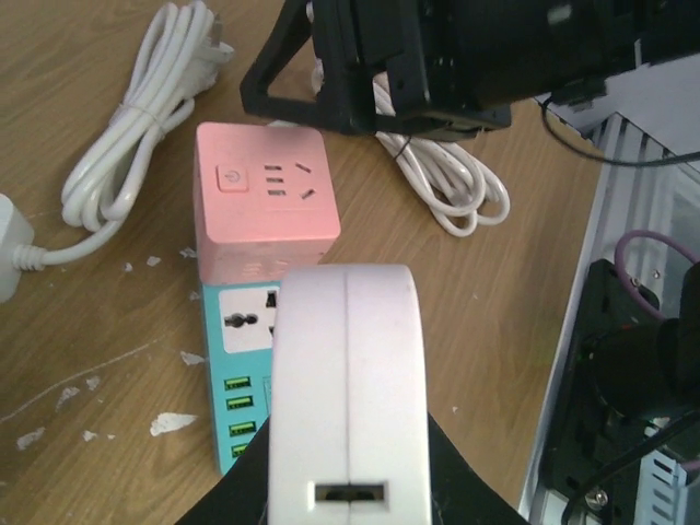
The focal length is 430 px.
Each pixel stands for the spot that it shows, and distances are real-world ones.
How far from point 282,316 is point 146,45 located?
0.971ft

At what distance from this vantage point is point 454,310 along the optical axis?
0.308 metres

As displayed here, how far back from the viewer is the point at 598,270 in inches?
14.18

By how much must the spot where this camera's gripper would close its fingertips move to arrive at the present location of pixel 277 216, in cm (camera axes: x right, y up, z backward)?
(-3.2, 5.6, -9.1)

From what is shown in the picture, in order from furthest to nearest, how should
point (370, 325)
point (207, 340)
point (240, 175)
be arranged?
point (207, 340), point (240, 175), point (370, 325)

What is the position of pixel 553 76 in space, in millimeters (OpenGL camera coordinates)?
(70, 65, -145)

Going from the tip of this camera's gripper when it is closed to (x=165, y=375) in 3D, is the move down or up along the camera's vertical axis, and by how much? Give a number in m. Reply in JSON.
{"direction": "down", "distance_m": 0.024}

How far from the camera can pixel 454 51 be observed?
0.150m

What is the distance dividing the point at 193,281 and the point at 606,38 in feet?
0.739

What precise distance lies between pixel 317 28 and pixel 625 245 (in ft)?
1.151

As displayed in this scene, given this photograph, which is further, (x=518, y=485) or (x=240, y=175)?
(x=518, y=485)

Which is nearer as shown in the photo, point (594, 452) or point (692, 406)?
point (692, 406)

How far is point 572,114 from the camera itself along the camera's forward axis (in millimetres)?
486

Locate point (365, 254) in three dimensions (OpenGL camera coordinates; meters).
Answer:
(0.012, 0.009, -0.300)

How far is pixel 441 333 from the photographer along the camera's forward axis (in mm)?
298

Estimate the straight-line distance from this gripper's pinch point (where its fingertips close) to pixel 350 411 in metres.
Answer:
0.040

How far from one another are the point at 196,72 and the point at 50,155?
10.2 centimetres

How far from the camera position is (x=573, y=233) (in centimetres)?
38.2

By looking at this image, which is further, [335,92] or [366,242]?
[366,242]

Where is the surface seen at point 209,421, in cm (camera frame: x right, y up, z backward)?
(-7.4, -8.3, -22.8)

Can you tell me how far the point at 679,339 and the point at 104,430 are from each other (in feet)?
1.034

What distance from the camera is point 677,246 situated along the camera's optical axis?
40.5cm

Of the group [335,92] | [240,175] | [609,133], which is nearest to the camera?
[335,92]

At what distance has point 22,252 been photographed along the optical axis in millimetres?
214

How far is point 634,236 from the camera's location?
389 mm

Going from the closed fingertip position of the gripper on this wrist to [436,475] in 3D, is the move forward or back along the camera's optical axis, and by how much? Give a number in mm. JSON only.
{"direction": "back", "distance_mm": 36}

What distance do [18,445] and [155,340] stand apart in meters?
0.074
